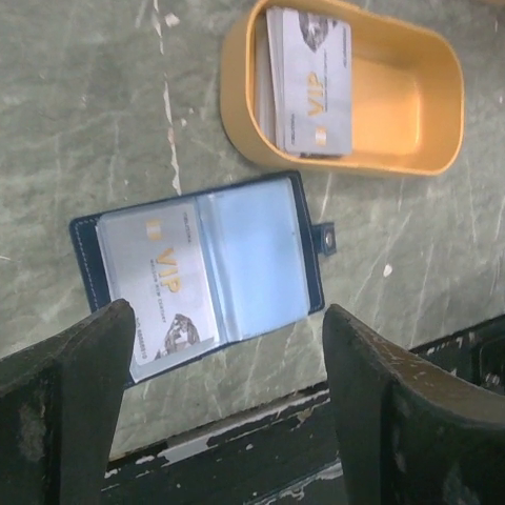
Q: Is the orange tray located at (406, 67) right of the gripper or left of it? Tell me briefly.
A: Right, as far as I can tell.
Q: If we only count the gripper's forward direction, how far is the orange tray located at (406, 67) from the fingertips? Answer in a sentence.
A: That'd be 10.3in.
